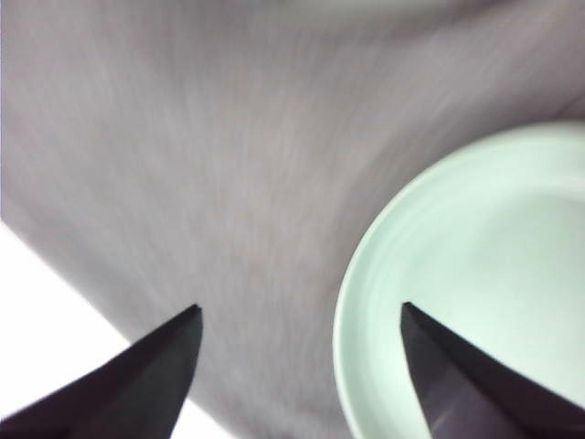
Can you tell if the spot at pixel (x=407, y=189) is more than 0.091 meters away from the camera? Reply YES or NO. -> YES
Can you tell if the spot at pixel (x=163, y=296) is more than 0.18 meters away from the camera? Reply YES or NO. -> YES
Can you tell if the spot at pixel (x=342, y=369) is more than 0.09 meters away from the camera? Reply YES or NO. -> YES
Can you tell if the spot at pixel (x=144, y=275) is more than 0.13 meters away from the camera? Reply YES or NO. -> YES
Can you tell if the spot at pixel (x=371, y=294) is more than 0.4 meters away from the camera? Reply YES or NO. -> NO
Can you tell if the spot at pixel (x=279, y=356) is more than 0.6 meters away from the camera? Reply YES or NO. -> NO
